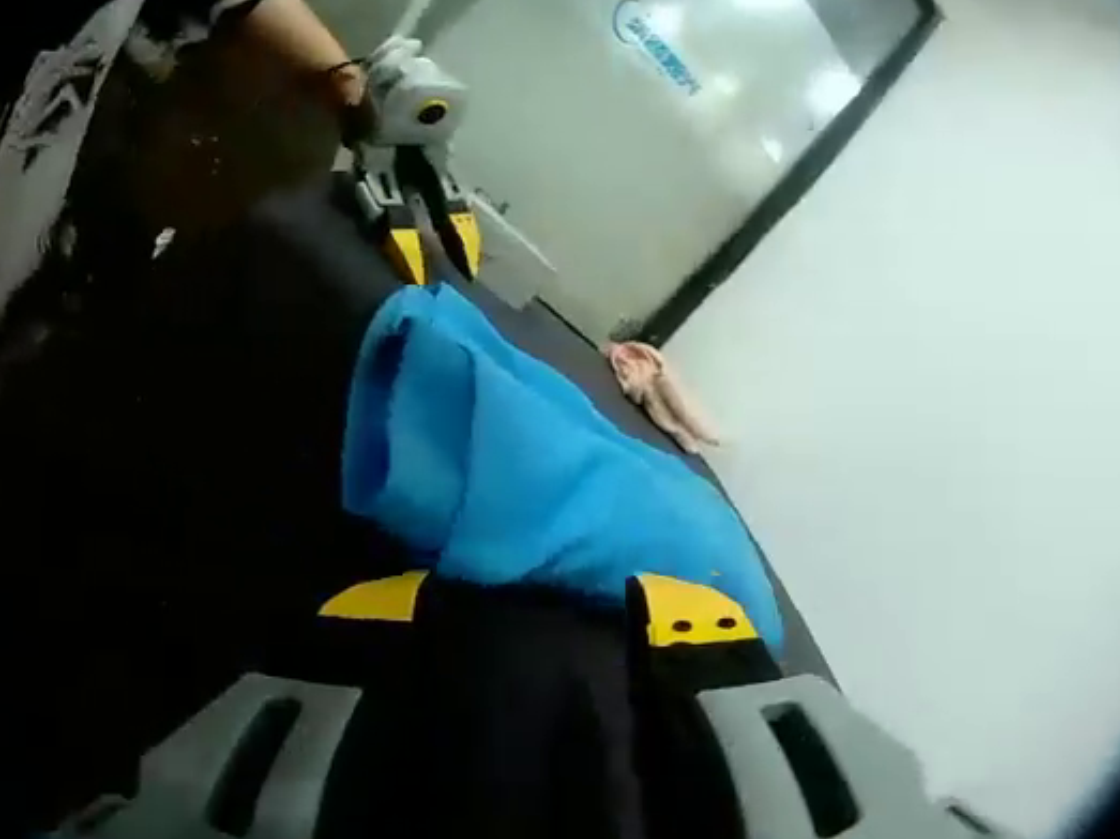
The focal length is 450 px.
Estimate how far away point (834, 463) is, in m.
0.541
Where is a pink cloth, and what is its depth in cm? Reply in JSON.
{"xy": [667, 392], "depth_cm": 60.0}
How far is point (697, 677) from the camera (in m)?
0.061
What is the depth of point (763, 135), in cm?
82.6
